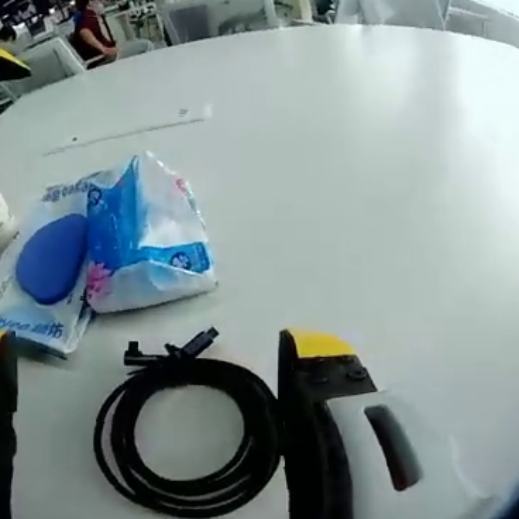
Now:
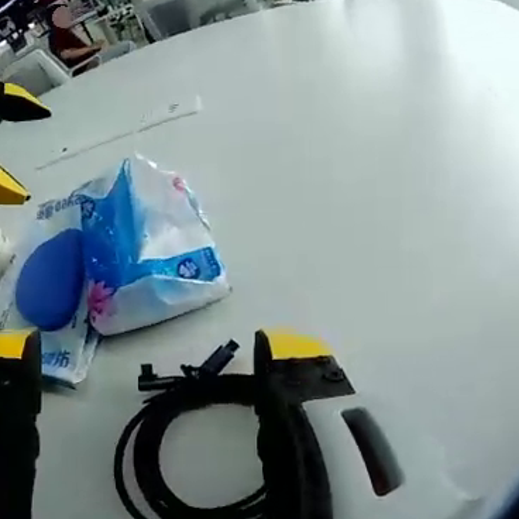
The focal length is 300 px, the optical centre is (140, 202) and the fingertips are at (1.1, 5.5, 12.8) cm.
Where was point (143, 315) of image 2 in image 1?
[136, 298]
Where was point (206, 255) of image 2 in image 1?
[198, 251]
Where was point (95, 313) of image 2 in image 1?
[91, 291]
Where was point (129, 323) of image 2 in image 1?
[122, 304]
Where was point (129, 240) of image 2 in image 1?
[130, 228]
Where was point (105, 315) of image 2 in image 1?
[101, 293]
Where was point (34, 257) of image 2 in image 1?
[38, 235]
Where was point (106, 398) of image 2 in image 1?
[93, 369]
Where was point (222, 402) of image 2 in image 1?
[198, 384]
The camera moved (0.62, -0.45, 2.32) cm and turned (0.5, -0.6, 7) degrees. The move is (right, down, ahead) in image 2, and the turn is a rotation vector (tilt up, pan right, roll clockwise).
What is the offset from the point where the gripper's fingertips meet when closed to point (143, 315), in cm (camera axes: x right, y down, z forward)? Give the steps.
In image 1: (136, 298)
Lens distortion: too large to triangulate
Depth by eye: about 19.9 cm
Right of the camera: about 0.2 cm
Down from the camera: about 7.9 cm
From the fingertips = (right, down, depth) - fingertips = (0.2, 7.9, 19.9) - (1.1, 5.5, 12.8) = (-0.9, 2.4, 7.1) cm
Between the fingers? no
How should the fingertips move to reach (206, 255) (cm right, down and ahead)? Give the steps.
In image 1: (198, 251)
Lens distortion: too large to triangulate
Depth by eye: about 20.2 cm
Right of the camera: about 4.6 cm
Down from the camera: about 3.7 cm
From the fingertips = (right, down, depth) - fingertips = (4.6, 3.7, 20.2) - (1.1, 5.5, 12.8) = (3.5, -1.8, 7.4) cm
Between the fingers? no
